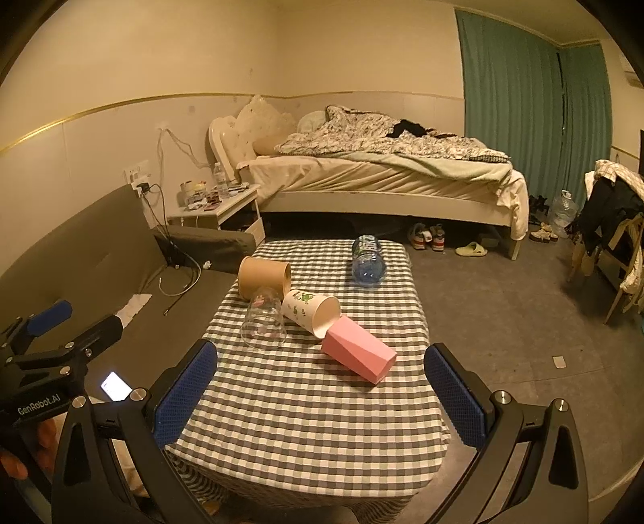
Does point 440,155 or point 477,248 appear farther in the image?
point 477,248

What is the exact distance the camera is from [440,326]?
40.53 inches

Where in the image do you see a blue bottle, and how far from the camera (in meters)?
(366, 262), 0.486 meters

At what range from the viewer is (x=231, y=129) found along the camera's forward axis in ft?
4.936

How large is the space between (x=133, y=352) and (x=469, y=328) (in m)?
1.363

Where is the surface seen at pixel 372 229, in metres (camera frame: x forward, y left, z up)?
(1.781, -0.369, 0.303)

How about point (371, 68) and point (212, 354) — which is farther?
point (371, 68)

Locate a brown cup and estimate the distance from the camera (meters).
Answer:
(264, 278), 0.448 meters

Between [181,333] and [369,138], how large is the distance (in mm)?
1606

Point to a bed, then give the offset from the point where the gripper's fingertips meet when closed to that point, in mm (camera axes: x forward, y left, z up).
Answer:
(382,177), offset (1248, -358, 586)

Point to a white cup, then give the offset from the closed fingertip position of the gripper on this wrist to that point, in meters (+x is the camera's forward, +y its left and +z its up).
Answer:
(310, 312), offset (0.248, 0.018, -0.029)

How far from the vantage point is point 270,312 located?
1.305 ft

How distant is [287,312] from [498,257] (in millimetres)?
1659

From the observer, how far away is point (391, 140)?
1475 mm

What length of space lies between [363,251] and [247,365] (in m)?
0.310

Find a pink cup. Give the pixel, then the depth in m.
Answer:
[358, 355], 0.315 m

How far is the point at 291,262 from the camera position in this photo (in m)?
0.604

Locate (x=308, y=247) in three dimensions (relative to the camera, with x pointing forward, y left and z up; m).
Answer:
(0.656, 0.036, 0.061)

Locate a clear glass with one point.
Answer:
[264, 325]

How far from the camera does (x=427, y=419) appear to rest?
26.3 cm

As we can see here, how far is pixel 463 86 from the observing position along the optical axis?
189.5cm

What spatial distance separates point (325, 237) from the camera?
1798 mm

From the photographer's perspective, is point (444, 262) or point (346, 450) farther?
point (444, 262)
